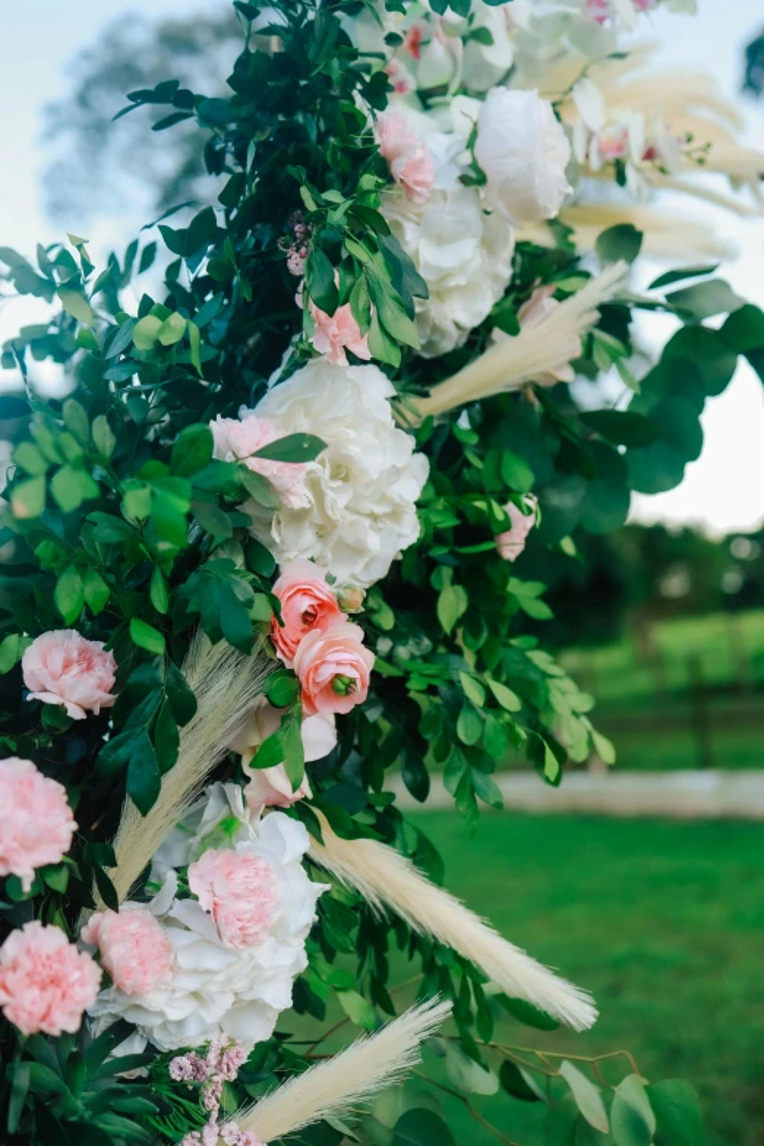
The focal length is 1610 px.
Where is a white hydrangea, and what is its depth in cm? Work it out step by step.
Location: (199, 943)
Opposite edges: (185, 1045), (270, 814)
Size in the image = √((270 − 185)² + (1045 − 814)²) = 246 px
True size ≈ 16.6 cm
Depth = focal length × true size / size in the image = 1610 × 16.6 / 246 = 108.6 cm
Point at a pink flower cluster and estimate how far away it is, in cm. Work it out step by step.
Location: (319, 641)
Opposite edges: (290, 562), (346, 712)
Size in the image = √((346 − 290)² + (712 − 562)²) = 160 px
True size ≈ 10.8 cm
Depth = focal length × true size / size in the image = 1610 × 10.8 / 160 = 108.7 cm
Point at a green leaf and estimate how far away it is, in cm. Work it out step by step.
Location: (144, 774)
Opposite edges: (142, 731), (145, 814)
Size in the image = √((145 − 142)² + (814 − 731)²) = 83 px
True size ≈ 5.3 cm
Depth = focal length × true size / size in the image = 1610 × 5.3 / 83 = 102.8 cm
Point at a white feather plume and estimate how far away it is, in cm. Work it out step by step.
Location: (448, 922)
Opposite edges: (313, 840), (592, 1022)
Size in the image = √((592 − 313)² + (1022 − 840)²) = 333 px
True size ≈ 24.2 cm
Depth = focal length × true size / size in the image = 1610 × 24.2 / 333 = 117.0 cm
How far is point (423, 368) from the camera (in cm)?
133.5
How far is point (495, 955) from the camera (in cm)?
116.8
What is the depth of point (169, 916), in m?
1.086
